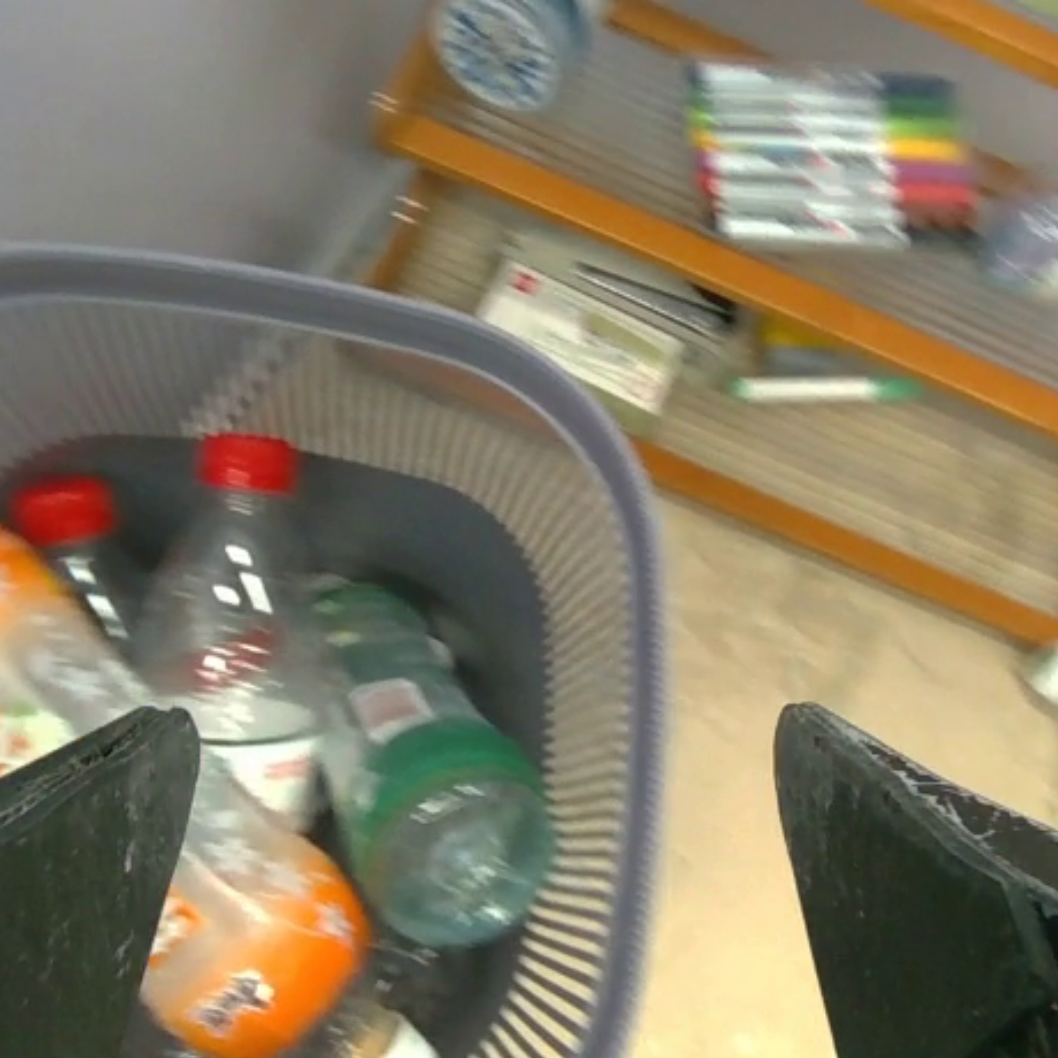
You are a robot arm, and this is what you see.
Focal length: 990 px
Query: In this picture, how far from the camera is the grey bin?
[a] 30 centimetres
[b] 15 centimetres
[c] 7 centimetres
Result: a
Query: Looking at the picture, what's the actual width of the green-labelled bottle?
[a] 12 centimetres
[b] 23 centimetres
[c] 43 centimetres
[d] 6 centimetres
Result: d
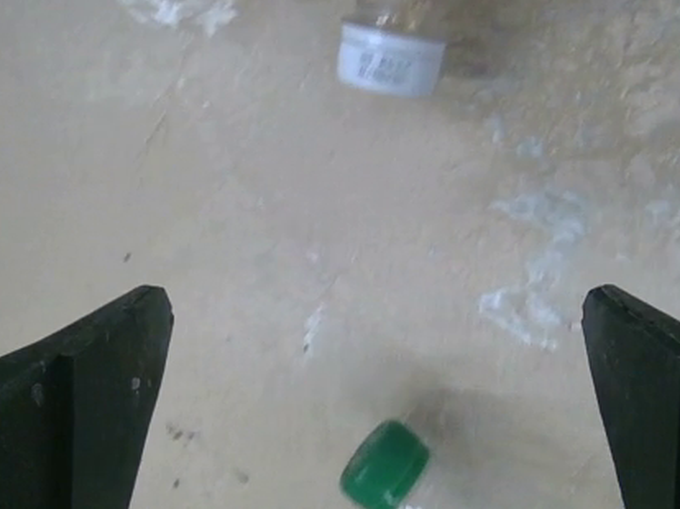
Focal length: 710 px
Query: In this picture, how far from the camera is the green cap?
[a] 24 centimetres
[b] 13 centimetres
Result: a
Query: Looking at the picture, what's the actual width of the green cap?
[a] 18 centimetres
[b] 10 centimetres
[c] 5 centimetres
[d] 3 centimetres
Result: d
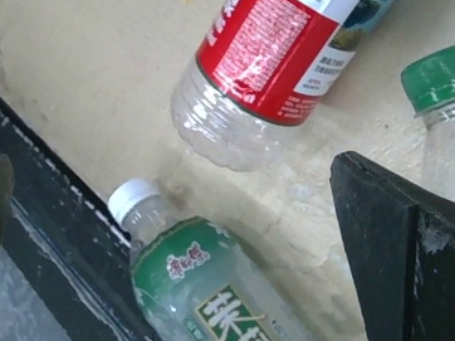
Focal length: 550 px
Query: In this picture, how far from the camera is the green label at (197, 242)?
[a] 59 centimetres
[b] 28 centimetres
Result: b
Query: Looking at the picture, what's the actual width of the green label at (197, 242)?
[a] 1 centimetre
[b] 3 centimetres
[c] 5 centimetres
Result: b
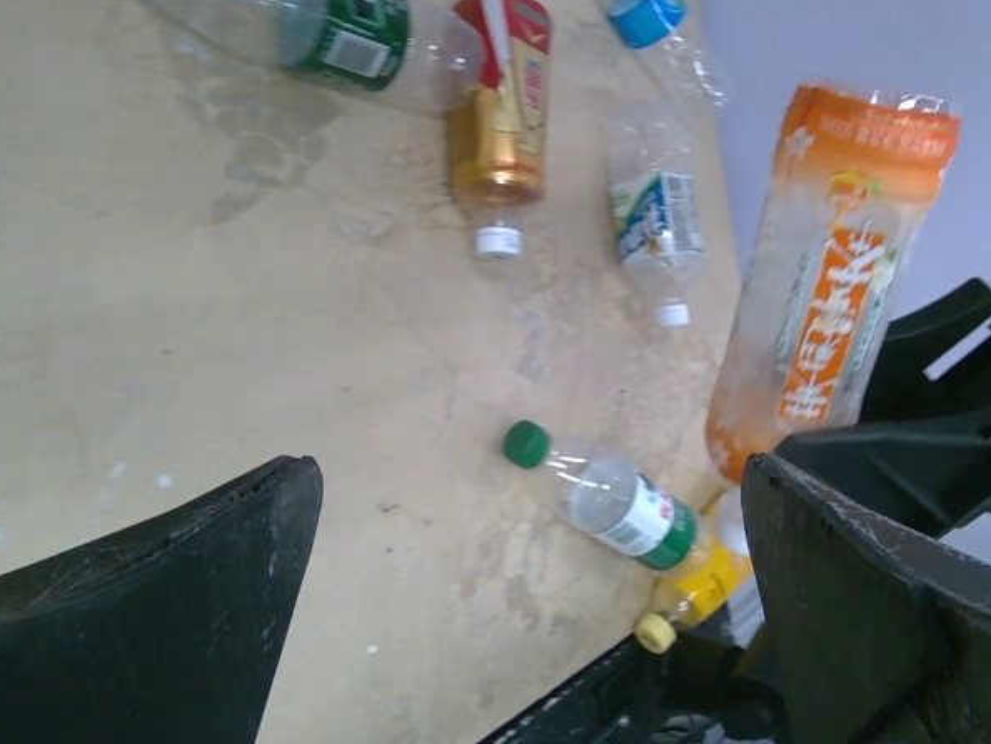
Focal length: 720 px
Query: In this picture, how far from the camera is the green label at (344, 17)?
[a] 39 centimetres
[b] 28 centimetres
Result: a
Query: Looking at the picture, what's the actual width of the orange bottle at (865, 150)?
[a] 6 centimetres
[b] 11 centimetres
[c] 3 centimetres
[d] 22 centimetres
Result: a
